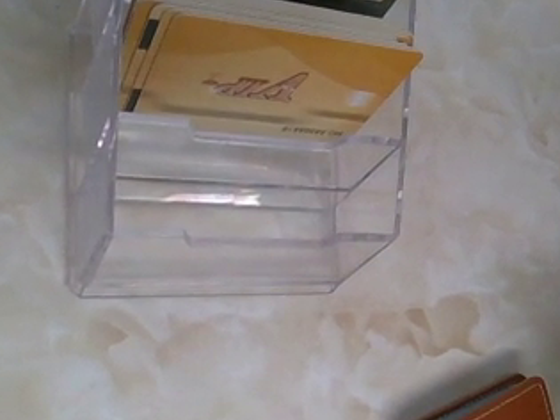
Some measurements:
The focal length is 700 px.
<question>What's the camera depth reading for the spot at (137, 20)? Answer in a sentence.</question>
<answer>As far as I can tell, the spot at (137, 20) is 195 mm from the camera.</answer>
<question>Camera-to-spot at (107, 38) range? Answer in a sentence.</question>
<answer>The range from the camera to the spot at (107, 38) is 206 mm.</answer>
<question>Which of the spot at (306, 324) or the spot at (329, 54) is the shorter distance from the camera? Answer in a sentence.</question>
<answer>When the spot at (306, 324) and the spot at (329, 54) are compared by distance to the camera, the closer is the spot at (329, 54).</answer>
